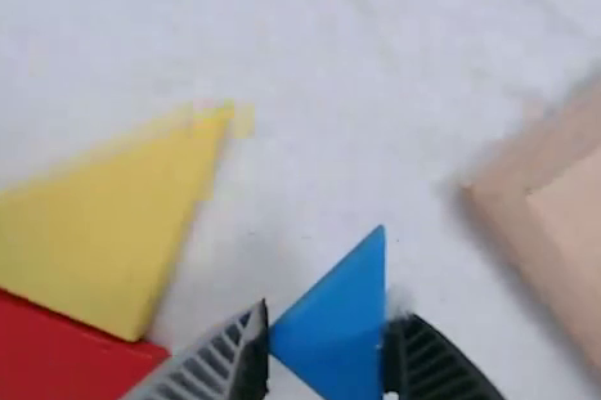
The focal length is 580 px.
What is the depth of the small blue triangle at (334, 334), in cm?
11.6
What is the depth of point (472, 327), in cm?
15.5
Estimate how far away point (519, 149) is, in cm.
14.5
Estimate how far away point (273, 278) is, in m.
0.16
